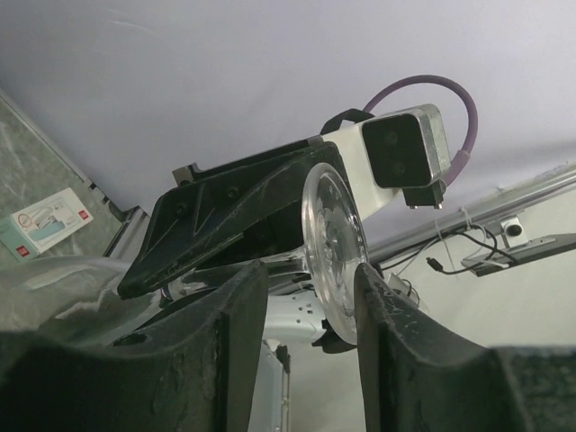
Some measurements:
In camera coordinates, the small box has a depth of 0.463 meters.
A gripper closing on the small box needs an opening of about 0.054 meters.
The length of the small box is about 0.108 meters.
